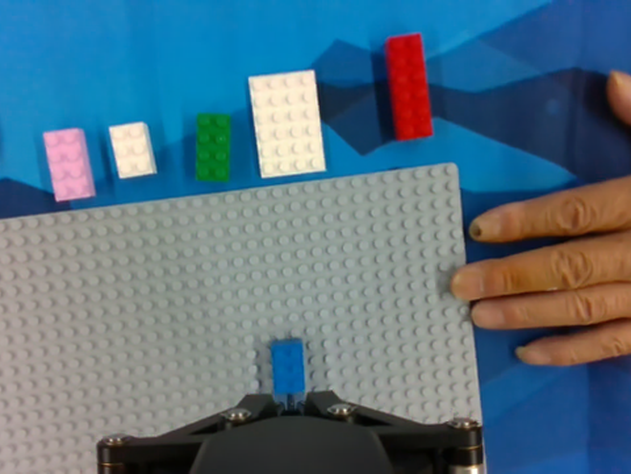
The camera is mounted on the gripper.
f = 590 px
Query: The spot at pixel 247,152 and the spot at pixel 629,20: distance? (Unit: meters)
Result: 0.199 m
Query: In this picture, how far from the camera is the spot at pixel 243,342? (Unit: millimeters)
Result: 302 mm
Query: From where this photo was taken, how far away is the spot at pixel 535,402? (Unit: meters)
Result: 0.318 m
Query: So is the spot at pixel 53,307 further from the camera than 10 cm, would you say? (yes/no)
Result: yes
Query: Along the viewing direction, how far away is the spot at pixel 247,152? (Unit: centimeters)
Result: 29.5 cm
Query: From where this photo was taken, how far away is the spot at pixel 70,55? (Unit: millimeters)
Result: 285 mm
